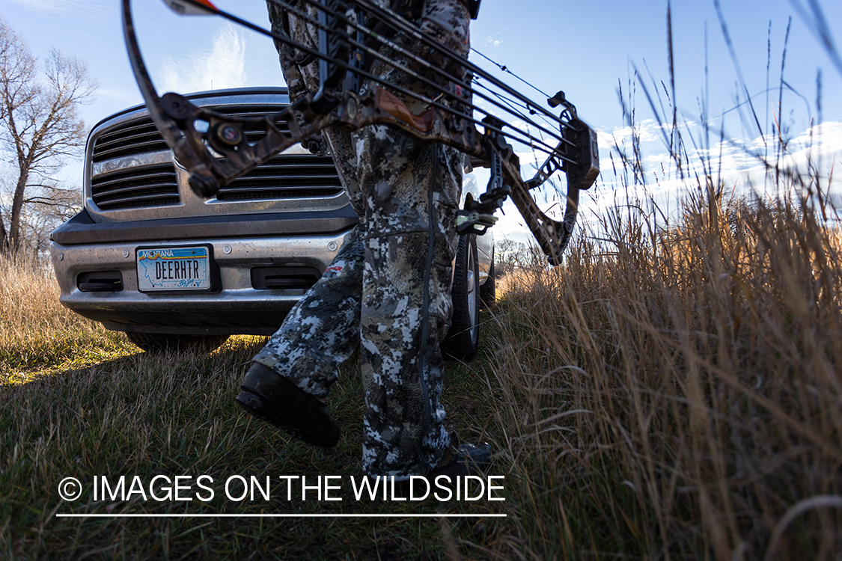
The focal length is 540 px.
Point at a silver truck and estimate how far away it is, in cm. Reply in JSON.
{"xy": [219, 238], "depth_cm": 229.2}
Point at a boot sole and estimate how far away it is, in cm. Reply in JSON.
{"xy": [281, 420], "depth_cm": 156.6}
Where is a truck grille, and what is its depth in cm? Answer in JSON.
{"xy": [240, 188], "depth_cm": 235.2}
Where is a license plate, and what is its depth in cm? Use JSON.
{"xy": [174, 268], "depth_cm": 233.7}
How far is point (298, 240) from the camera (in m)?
2.221
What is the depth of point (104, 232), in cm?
244.8
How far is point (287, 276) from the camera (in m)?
2.283
